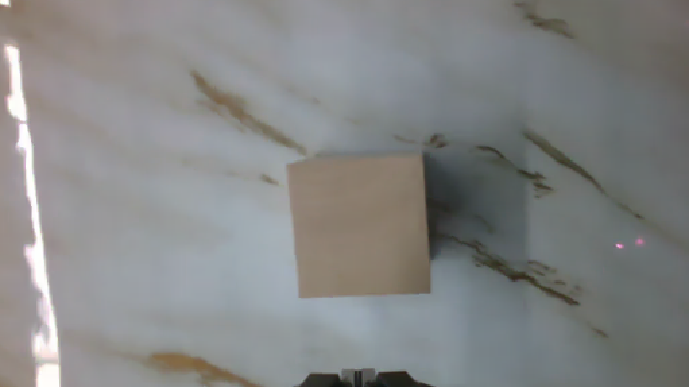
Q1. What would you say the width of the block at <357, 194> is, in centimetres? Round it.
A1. 6

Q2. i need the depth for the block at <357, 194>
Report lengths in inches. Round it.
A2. 10

